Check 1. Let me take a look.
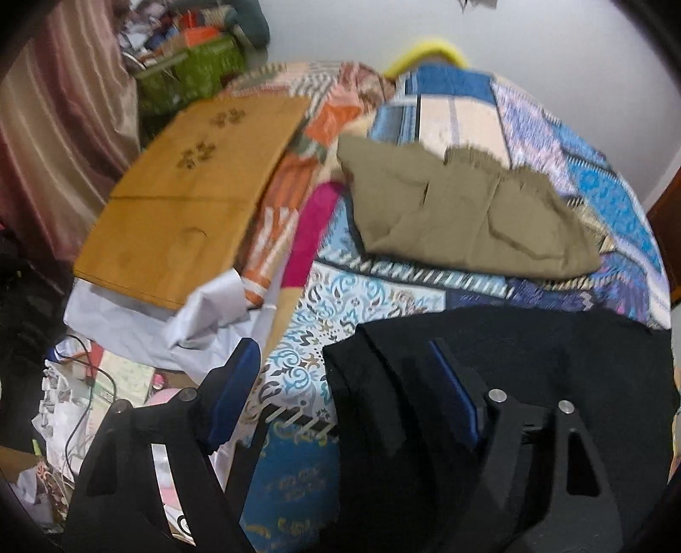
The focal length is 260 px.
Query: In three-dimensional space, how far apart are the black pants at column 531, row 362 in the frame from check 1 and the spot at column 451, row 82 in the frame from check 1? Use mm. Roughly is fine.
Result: 594
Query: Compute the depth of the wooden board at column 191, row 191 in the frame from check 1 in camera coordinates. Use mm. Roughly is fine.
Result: 335
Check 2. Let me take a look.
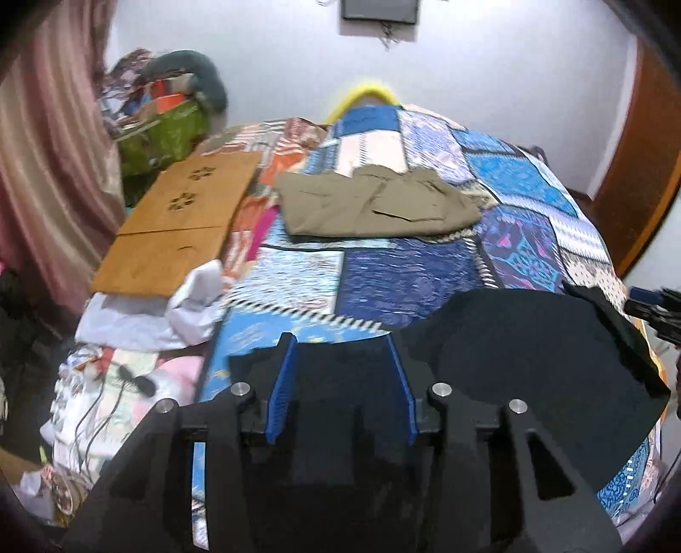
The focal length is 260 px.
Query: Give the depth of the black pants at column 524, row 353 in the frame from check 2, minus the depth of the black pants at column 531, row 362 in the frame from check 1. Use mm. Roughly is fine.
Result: 49
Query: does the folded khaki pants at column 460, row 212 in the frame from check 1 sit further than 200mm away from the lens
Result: yep
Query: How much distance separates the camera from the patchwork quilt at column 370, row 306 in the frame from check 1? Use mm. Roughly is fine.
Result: 219
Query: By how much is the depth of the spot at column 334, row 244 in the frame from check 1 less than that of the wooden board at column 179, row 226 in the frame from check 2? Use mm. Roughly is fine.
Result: 233
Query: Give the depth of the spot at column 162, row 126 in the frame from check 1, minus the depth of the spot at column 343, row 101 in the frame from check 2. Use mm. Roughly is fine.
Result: -273
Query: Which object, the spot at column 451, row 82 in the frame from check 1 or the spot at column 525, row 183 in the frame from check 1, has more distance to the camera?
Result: spot at column 451, row 82 in the frame from check 1
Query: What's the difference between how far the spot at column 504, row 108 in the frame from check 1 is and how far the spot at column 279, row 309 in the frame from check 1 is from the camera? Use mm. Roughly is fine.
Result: 169
